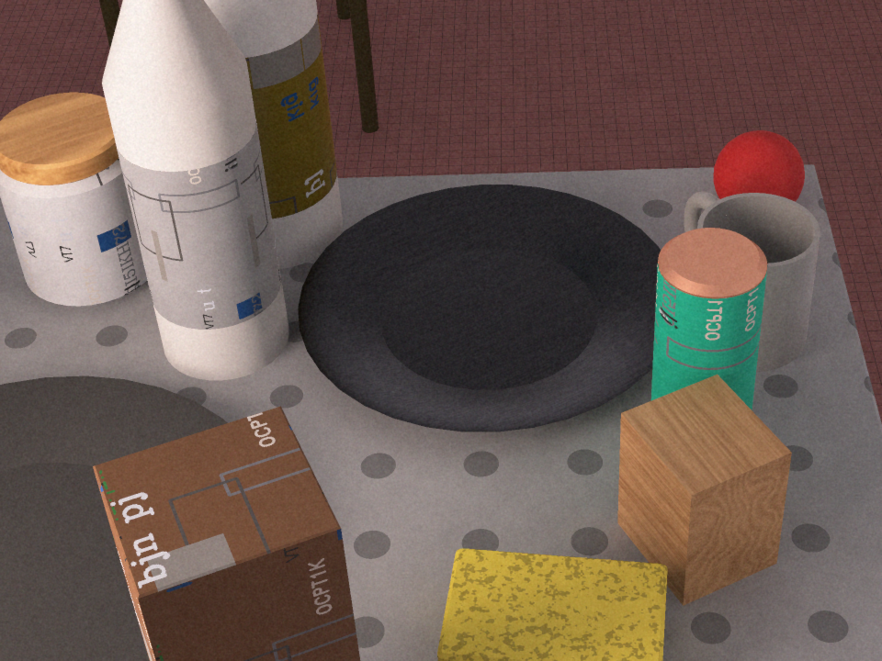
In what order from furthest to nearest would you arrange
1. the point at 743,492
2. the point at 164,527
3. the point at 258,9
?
the point at 258,9
the point at 743,492
the point at 164,527

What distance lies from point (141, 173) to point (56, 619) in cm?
23.4

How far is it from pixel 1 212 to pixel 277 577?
1.860 feet

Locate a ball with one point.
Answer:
(759, 166)

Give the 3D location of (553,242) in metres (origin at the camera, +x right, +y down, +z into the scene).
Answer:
(0.071, -0.055, 0.979)

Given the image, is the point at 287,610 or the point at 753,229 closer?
the point at 287,610

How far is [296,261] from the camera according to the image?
0.99 metres

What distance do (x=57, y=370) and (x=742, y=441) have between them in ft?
1.36

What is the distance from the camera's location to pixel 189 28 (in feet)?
2.56

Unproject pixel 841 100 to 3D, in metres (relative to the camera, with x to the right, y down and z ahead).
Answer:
(0.667, -0.384, 2.599)

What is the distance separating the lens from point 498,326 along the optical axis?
0.93 metres

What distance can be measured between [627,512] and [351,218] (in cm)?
32.0

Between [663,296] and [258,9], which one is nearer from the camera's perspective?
[663,296]

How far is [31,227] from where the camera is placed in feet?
3.04

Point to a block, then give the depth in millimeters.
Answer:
[702,487], 720 millimeters

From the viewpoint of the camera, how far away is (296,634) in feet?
1.92

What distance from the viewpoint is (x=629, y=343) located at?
0.90m

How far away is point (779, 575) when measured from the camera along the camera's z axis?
78.2 centimetres

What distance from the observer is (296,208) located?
3.155 ft
